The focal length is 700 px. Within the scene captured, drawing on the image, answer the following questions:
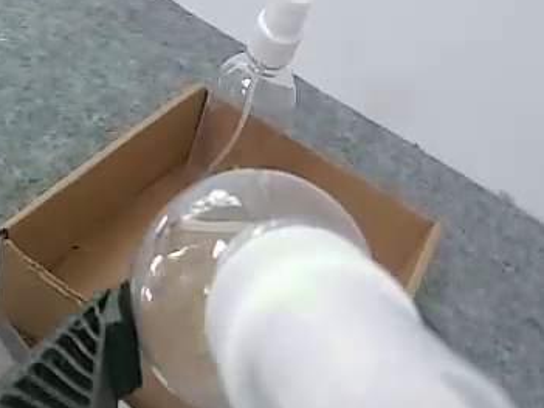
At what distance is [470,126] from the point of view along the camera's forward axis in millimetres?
488

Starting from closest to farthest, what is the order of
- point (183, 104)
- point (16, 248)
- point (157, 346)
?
point (157, 346)
point (16, 248)
point (183, 104)

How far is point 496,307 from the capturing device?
398 millimetres

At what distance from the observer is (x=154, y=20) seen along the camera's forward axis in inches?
19.93

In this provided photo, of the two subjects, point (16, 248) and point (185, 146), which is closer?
point (16, 248)

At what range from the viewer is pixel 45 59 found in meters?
0.434

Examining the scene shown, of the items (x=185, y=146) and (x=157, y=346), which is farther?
(x=185, y=146)

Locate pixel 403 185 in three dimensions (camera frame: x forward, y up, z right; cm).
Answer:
(46.1, 1.2, 8.7)

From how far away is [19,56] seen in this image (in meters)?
0.428

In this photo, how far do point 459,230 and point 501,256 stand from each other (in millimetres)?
29

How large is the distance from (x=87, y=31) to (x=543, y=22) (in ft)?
0.973

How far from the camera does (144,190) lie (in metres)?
0.387

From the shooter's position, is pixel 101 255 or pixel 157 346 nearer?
pixel 157 346

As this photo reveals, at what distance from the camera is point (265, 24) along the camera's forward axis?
335mm

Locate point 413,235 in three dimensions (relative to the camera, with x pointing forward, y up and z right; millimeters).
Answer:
(390, -17, 78)

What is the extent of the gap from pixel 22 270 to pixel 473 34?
1.059 feet

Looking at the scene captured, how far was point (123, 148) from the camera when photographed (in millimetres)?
341

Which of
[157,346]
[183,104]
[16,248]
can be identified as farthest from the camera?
[183,104]

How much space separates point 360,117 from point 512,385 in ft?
0.716

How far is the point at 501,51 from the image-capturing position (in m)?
0.454

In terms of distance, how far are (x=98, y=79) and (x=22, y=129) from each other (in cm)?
7.1

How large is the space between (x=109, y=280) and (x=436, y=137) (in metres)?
0.270

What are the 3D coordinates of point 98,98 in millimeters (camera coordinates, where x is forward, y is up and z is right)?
(424, 65, -107)
